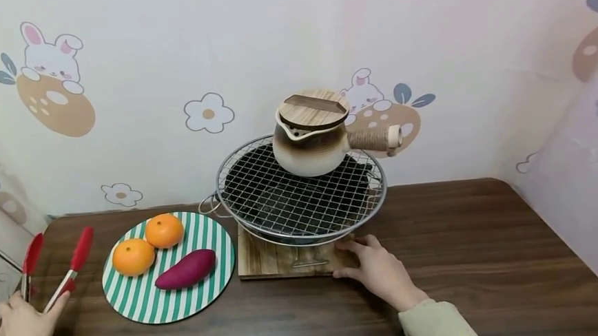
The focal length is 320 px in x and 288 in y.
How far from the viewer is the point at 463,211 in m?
0.684

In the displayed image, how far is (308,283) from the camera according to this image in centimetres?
56.4

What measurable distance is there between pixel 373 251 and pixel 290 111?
26.7 cm

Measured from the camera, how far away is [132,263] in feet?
1.747

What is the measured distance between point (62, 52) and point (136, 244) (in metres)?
0.364

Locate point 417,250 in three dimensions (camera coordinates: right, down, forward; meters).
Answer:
(0.203, 0.162, 0.610)

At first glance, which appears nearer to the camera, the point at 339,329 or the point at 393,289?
the point at 393,289

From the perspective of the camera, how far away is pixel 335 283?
56.4 cm

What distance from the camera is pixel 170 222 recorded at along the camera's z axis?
23.17 inches

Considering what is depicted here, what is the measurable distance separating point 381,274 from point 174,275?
32.8 cm

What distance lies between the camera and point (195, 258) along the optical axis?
53.6 centimetres

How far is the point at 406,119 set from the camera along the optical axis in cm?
62.0

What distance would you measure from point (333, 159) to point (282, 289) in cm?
26.3

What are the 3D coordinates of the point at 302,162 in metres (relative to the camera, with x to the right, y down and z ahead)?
(0.004, -0.010, 0.486)

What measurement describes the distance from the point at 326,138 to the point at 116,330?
47.9cm

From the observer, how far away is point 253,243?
590mm

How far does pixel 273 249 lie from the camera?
1.919 feet

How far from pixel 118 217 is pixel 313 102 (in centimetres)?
48.7

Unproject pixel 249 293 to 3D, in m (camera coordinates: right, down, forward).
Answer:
(-0.083, 0.240, 0.540)

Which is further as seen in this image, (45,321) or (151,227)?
(151,227)
